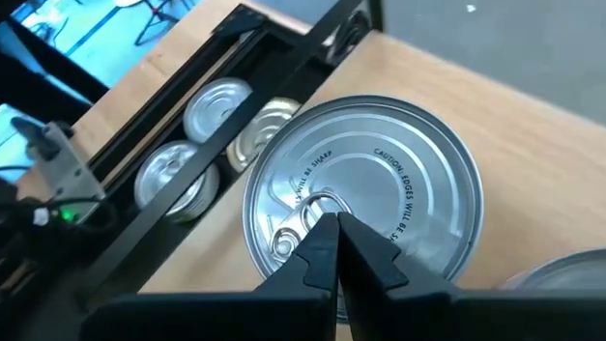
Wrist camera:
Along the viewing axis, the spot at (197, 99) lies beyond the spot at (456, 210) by 27.2 centimeters.
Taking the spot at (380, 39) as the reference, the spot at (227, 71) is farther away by 22.6 centimeters.
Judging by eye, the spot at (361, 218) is 11.6 centimeters from the camera.
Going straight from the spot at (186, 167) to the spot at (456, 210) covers 11.4 centimeters.
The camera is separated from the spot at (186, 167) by 14.2 centimeters.
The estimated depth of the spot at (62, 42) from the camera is 243.2 centimeters.
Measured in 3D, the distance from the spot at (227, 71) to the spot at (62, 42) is 281.8 centimeters.
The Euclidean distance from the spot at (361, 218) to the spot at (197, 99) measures 32.4 centimeters.
